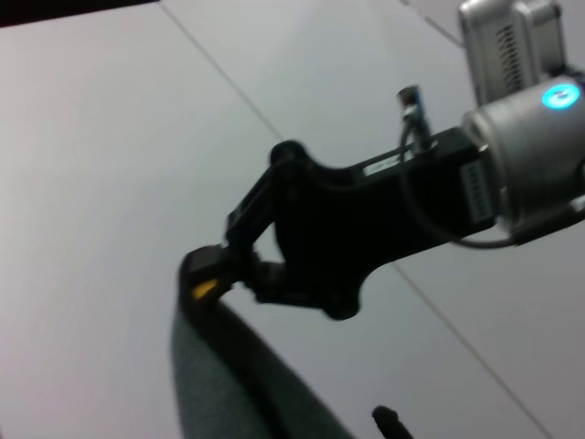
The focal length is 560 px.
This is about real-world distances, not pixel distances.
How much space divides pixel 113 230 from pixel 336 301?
0.313 m

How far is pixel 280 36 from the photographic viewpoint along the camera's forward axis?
72.8cm

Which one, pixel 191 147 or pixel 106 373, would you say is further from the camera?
pixel 191 147

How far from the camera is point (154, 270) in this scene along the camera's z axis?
480mm

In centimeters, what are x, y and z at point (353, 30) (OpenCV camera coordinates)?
(9.1, -26.1, 76.4)

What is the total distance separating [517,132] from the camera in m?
0.205

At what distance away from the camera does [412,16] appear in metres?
0.811

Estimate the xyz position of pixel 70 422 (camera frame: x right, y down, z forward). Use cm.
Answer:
(-15.3, 14.3, 39.8)

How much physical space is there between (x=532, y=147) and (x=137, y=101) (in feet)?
1.595

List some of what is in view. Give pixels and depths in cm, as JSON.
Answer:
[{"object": "white floor", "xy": [111, 138], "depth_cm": 56.5}]

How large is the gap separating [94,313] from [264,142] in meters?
0.258

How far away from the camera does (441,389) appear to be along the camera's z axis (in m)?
0.464

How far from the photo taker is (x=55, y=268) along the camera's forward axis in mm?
464

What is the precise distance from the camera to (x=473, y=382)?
0.472 m

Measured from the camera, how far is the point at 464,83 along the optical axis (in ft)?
2.394

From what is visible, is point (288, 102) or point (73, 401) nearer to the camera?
point (73, 401)

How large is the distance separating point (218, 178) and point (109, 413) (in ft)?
0.802

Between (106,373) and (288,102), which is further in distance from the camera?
(288,102)
